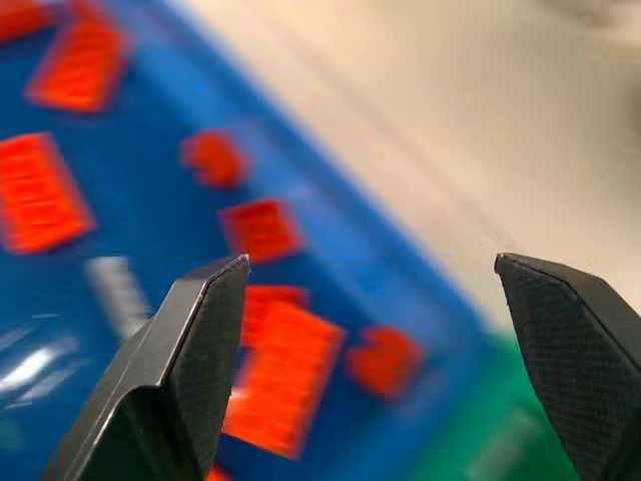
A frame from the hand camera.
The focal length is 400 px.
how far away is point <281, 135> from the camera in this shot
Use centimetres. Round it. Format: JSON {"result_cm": 25}
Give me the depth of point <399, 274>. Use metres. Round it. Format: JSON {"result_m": 0.22}
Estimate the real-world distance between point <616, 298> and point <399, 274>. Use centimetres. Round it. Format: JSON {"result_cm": 15}
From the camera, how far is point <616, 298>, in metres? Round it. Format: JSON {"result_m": 0.07}
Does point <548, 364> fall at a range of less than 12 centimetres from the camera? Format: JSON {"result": true}
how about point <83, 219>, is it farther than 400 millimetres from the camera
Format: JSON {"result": false}
